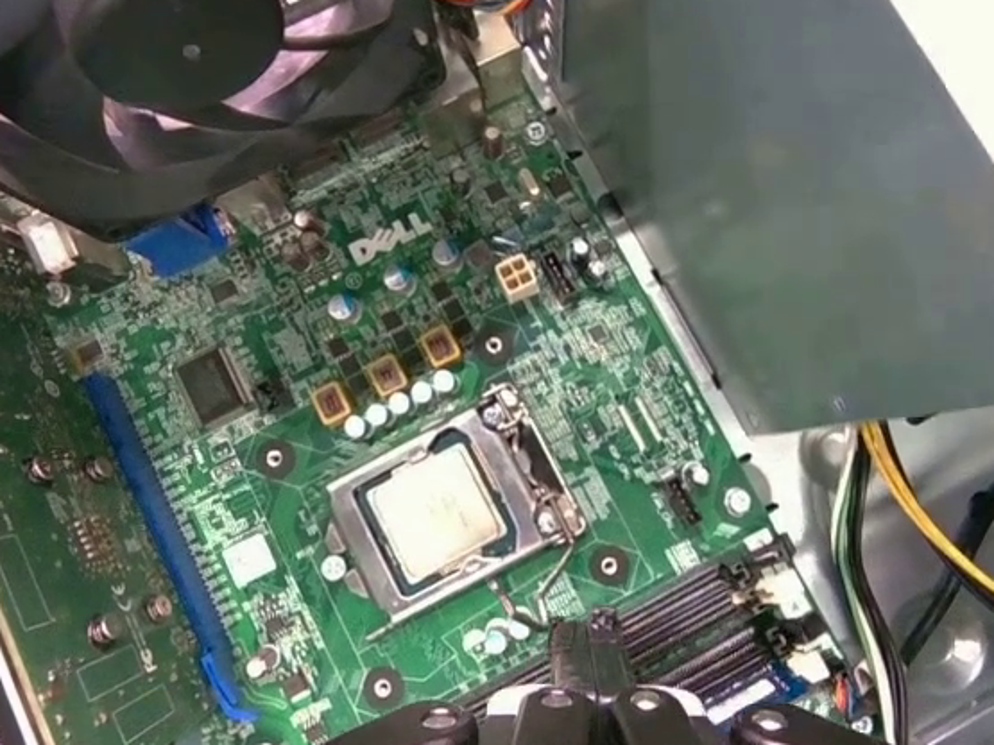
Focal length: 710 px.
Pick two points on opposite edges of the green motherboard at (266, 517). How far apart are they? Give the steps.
Actual size ≈ 17.7 cm
Edges: (19, 622), (672, 346)
Size in pixels = √((672 − 19)² + (622 − 346)²) = 709 px
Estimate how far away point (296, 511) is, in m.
0.21
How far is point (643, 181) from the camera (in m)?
0.20
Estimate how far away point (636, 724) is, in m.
0.10
